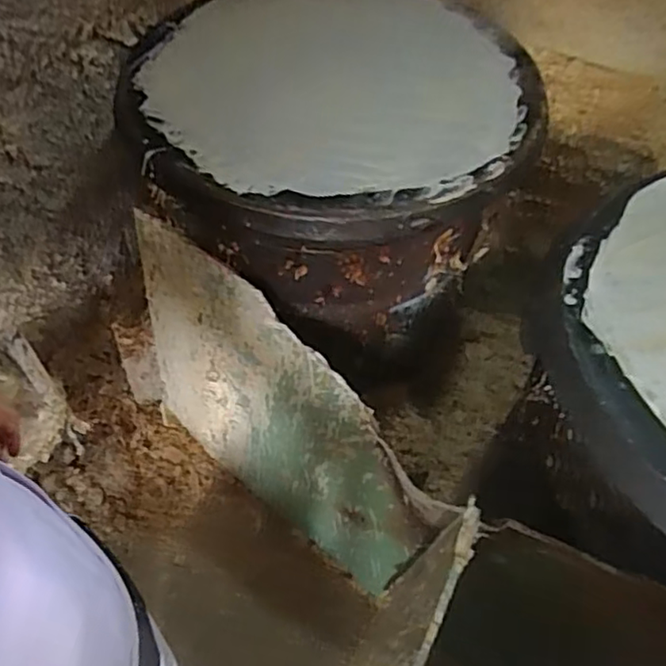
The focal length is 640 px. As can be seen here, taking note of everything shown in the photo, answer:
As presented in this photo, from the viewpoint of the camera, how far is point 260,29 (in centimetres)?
114.1

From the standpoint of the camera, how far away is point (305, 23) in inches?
45.91

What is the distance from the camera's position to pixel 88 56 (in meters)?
1.157

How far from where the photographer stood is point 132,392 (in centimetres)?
135.7

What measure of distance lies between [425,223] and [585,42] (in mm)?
587

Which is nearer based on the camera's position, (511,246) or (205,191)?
(205,191)

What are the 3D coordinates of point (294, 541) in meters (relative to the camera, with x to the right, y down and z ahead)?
(-0.081, 0.436, 1.277)

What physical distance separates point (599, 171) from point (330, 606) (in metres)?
0.929

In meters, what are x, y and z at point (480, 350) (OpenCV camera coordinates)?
(0.321, 0.044, 1.438)

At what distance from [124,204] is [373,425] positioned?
81.9cm

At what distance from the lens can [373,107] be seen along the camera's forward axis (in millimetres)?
1117

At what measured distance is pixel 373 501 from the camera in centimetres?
100.2

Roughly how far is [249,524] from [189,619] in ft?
0.760

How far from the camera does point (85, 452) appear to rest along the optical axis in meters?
1.265

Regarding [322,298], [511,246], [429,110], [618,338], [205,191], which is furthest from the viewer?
[511,246]

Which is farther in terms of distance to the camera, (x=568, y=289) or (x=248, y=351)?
(x=248, y=351)

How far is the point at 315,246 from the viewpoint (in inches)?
34.19

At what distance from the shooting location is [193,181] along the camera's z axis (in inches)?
32.87

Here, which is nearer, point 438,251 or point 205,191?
point 205,191

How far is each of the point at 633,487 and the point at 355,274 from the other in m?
0.465

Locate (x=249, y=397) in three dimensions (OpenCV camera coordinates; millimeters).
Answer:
(-147, 115, 1093)

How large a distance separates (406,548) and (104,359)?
2.566 ft

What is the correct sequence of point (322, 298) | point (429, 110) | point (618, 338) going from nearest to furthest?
1. point (618, 338)
2. point (322, 298)
3. point (429, 110)
